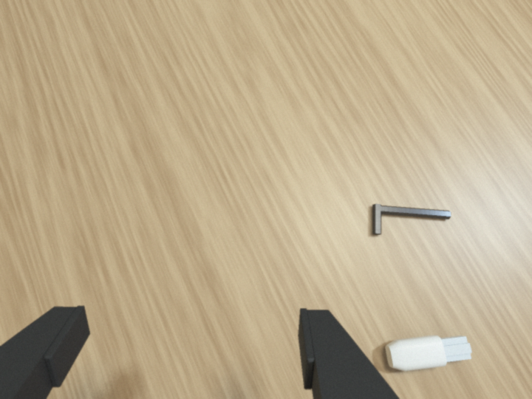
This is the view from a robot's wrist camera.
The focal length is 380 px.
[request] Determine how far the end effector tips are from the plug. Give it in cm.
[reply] roughly 15.1 cm
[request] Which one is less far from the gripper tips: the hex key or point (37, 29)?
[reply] the hex key
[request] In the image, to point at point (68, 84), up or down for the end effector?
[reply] up
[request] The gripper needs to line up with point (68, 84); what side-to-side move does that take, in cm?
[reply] left 11.4 cm
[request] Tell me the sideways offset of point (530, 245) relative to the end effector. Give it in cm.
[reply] right 18.5 cm
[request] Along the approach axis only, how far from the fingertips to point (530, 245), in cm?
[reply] roughly 11.4 cm
